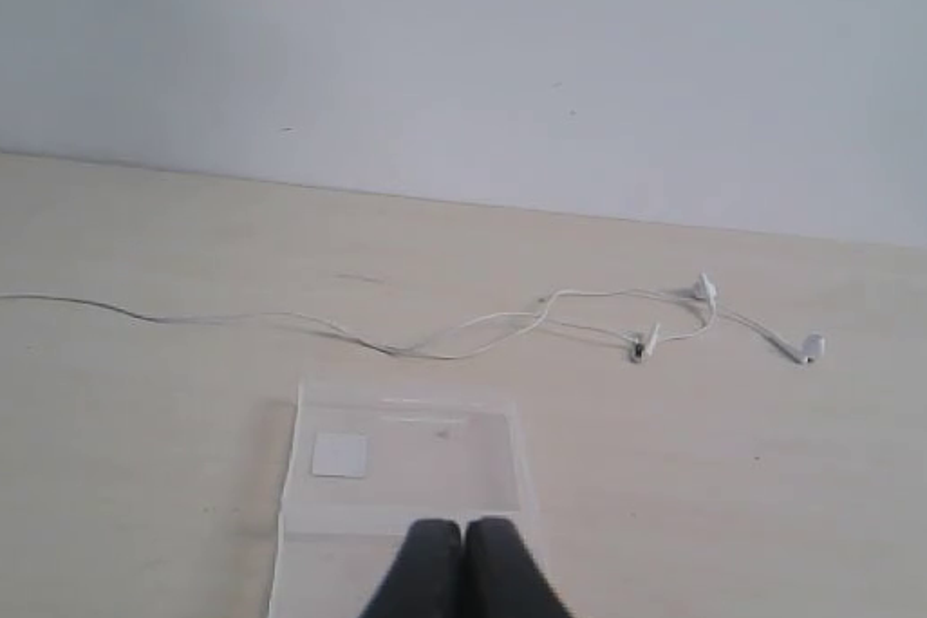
<question>Which way do you shift the gripper sideways to widen the gap between it and the case at pixel (409, 461)?</question>
<answer>right</answer>
<question>right or left: gripper position relative to the small white label in the photo?</question>
<answer>right</answer>
